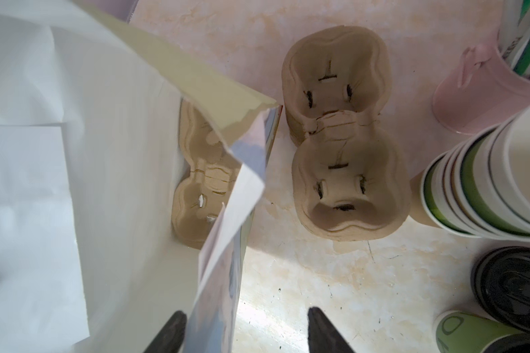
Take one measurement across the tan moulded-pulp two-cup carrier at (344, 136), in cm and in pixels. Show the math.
Actual span ≈ 21.8 cm
Edge pixels: (331, 28), (357, 240)
Span in pixels = √((357 − 331)² + (240 − 28)²) = 214 px
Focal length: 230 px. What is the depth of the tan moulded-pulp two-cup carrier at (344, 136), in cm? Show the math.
Distance from the camera = focal length × actual span ÷ span in pixels = 230 × 21.8 ÷ 214 = 23.4 cm
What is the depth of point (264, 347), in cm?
34.6
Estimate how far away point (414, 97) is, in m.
0.340
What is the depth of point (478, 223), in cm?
18.1
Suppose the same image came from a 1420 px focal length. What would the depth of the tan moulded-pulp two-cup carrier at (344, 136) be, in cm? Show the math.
Distance from the camera = focal length × actual span ÷ span in pixels = 1420 × 21.8 ÷ 214 = 144.7 cm
